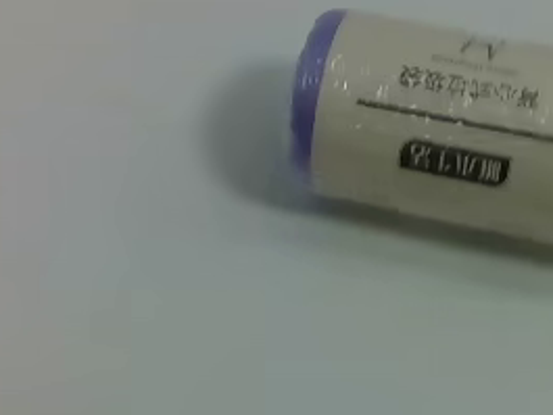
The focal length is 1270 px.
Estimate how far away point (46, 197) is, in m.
0.449
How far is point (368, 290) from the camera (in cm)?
43.1
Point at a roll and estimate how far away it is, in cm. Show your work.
Position in the image: (472, 132)
Endpoints: (448, 224), (490, 37)
Apparent size = sqrt((490 - 448)**2 + (224 - 37)**2) = 192 px
True size ~ 6.3 cm
Distance from the camera = focal length * true size / apparent size = 1270 * 6.3 / 192 = 41.7 cm
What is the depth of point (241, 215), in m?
0.446
